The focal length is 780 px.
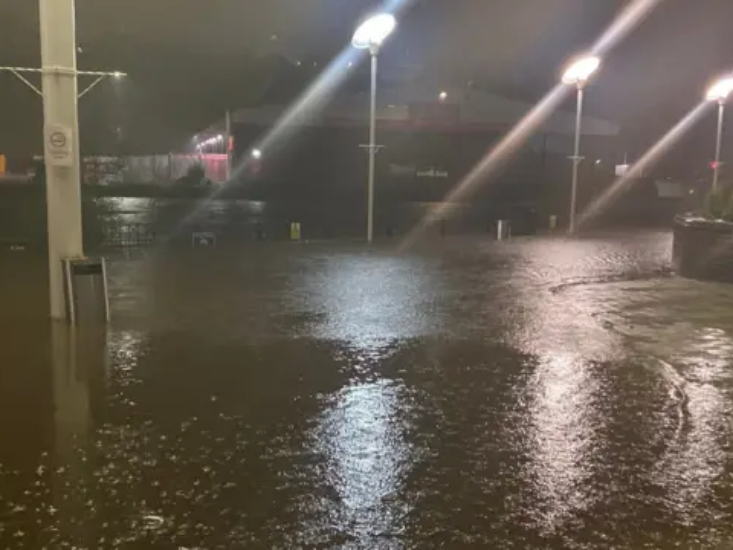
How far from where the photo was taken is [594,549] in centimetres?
393

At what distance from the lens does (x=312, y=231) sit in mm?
22517

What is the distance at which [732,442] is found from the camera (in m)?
5.54

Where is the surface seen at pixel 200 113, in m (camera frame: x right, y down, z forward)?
(-6.86, -6.67, 32.43)

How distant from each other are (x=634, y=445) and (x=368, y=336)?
151 inches

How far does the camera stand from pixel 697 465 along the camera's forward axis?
5.09 m

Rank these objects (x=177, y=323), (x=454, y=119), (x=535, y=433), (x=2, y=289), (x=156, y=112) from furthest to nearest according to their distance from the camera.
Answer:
(x=454, y=119)
(x=156, y=112)
(x=2, y=289)
(x=177, y=323)
(x=535, y=433)

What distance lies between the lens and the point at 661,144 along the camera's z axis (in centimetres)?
3830

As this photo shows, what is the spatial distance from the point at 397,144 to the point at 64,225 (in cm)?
2983

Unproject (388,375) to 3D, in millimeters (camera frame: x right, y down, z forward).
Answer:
(202, 916, 7194)

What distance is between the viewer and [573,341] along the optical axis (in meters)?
8.77

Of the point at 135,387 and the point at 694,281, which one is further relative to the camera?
the point at 694,281

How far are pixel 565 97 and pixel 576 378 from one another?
3802cm

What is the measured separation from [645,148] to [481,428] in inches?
1463

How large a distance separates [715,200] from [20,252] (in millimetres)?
13845

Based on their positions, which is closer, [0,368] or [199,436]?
[199,436]

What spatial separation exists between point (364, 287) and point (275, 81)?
83.0 feet

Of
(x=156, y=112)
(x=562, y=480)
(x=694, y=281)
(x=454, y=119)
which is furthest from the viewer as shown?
(x=454, y=119)

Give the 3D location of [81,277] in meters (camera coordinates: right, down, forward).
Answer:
(-3.28, 0.03, 8.99)

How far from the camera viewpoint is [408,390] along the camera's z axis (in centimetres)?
671

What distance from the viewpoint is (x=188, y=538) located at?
393cm

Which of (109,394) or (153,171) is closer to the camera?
(109,394)

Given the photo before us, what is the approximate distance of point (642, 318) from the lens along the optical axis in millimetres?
10270
